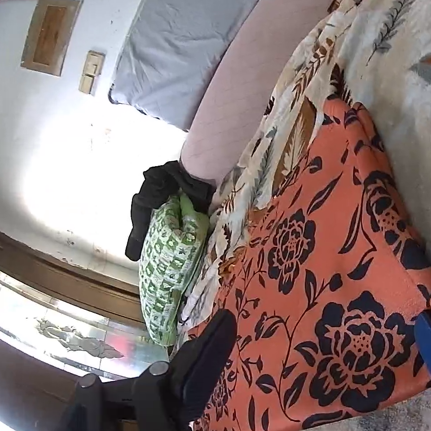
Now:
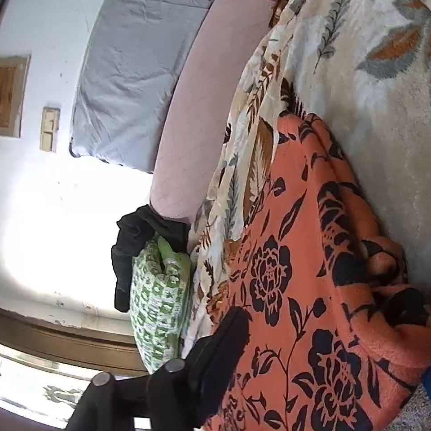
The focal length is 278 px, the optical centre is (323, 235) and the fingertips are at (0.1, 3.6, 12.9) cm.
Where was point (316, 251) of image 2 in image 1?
[343, 230]
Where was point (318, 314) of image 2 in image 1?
[333, 289]
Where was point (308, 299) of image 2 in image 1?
[325, 273]
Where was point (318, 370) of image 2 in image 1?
[324, 341]
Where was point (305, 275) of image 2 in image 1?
[327, 250]
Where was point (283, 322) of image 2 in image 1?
[296, 291]
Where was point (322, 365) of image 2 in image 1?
[329, 337]
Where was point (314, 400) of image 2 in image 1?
[317, 369]
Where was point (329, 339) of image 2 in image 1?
[340, 313]
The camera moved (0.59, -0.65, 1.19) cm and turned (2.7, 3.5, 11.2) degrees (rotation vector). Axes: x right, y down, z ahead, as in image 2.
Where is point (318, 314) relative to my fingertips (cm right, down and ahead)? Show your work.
In image 1: (333, 289)
Lens distortion: too large to triangulate
Estimated depth: about 15.9 cm
Right of the camera: about -0.3 cm
Down from the camera: about 4.7 cm
Offset = (right, down, depth) - fingertips = (-0.3, 4.7, 15.9) - (0.1, 3.6, 12.9) = (-0.4, 1.1, 3.0) cm
Between the fingers? no
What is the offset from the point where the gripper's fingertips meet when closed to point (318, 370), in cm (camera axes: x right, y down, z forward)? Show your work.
In image 1: (324, 341)
Lens distortion: too large to triangulate
Estimated depth: about 14.9 cm
Right of the camera: about -0.3 cm
Down from the camera: about 7.9 cm
Offset = (right, down, depth) - fingertips = (-0.3, 7.9, 14.9) - (0.1, 3.6, 12.9) = (-0.4, 4.3, 2.0) cm
Between the fingers? no
